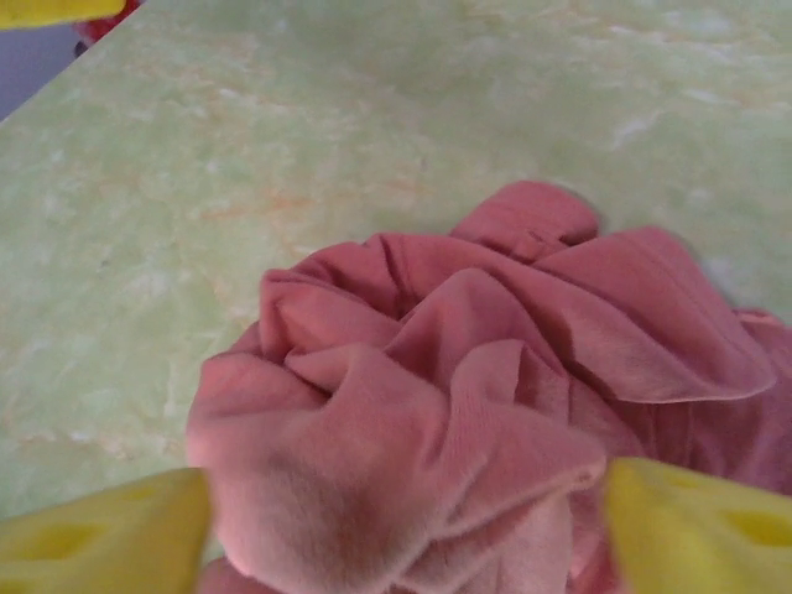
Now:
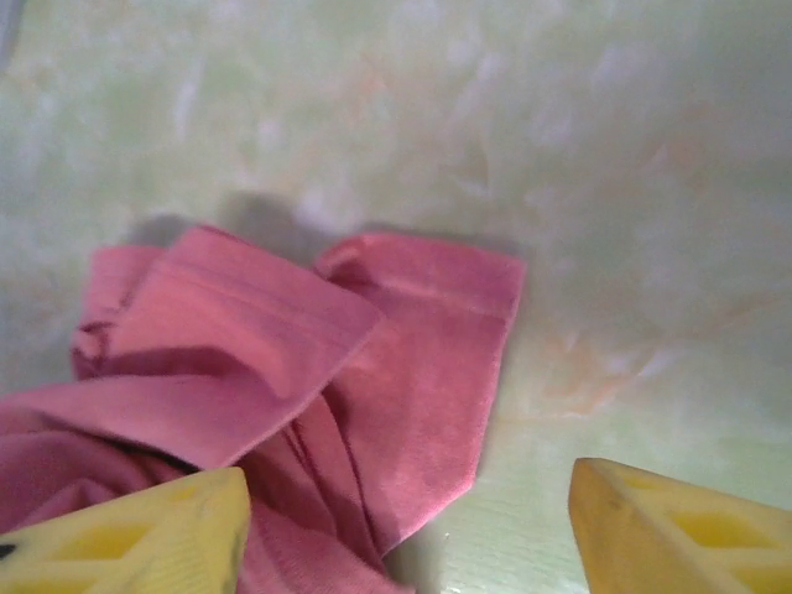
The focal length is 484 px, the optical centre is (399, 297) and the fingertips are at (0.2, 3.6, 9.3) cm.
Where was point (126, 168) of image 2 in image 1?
[549, 137]
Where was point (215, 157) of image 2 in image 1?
[641, 182]
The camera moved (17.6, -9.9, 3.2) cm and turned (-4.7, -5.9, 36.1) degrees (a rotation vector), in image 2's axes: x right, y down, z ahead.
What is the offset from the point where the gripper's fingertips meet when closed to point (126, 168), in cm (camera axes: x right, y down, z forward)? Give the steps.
Same point in image 1: (549, 137)
Lens distortion: small
Corrected for the turn = (549, 137) rotated by (4.7, 5.9, -36.1) degrees = (463, 11)
Shift in x = 463 - 126 = 337 px
Pixels from centre = 463 - 399 = 64 px
Depth = (focal length × move right - pixels from centre × move ahead) / shift = (484 × 17.6 - 64 × 3.2) / 337 = (8518.4 - 204.8) / 337 = 8313.6 / 337 = 24.7 cm
Right of the camera ≈ -14.1 cm
Down from the camera ≈ -6.7 cm
Offset = (right, down, depth) - fingertips = (-14.1, -6.7, 24.7) - (0.2, 3.6, 9.3) = (-14.3, -10.3, 15.4) cm
Between the fingers? no
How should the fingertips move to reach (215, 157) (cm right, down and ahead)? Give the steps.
Same point in image 1: (641, 182)
Lens distortion: small
Corrected for the turn = (641, 182) rotated by (4.7, 5.9, -36.1) degrees = (574, -14)
Shift in x = 574 - 215 = 359 px
Pixels from centre = 574 - 399 = 175 px
Depth = (focal length × move right - pixels from centre × move ahead) / shift = (484 × 17.6 - 175 × 3.2) / 359 = (8518.4 - 560) / 359 = 7958.4 / 359 = 22.2 cm
Right of the camera = (x - centre x) × depth / focal length = (215 - 399) × 22.2 / 484 = -8.4 cm
Down from the camera = (y - centre y) × depth / focal length = (157 - 297) × 22.2 / 484 = -6.4 cm
Offset = (right, down, depth) - fingertips = (-8.4, -6.4, 22.2) - (0.2, 3.6, 9.3) = (-8.6, -10.0, 12.9) cm
Between the fingers? no
